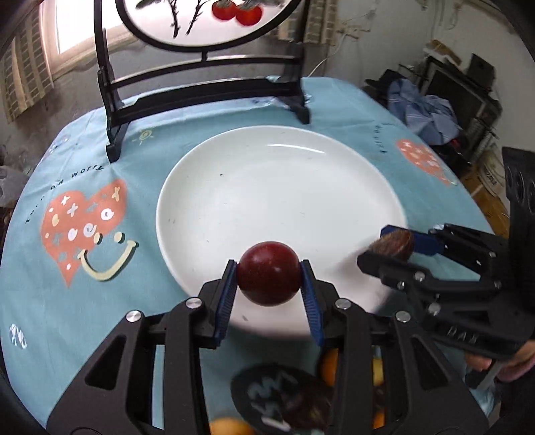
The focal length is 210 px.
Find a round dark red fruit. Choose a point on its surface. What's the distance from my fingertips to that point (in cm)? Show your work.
Where the fingertips would meet: at (267, 265), depth ≈ 13.1 cm
Round dark red fruit: at (268, 274), depth ≈ 10.3 cm
Ahead = object depth - fingertip depth = 10.3 - 13.1 = -2.8 cm
Right of the fingertips ≈ 0.1 cm
Down from the fingertips ≈ -0.3 cm
Distance = √(ahead² + right² + down²) = √((-2.8)² + 0.1² + (-0.3)²) = 2.8 cm
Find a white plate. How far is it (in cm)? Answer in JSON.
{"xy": [296, 187], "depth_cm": 23.7}
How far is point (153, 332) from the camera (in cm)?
6.2
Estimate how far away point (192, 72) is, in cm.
71.2
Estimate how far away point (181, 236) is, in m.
0.17
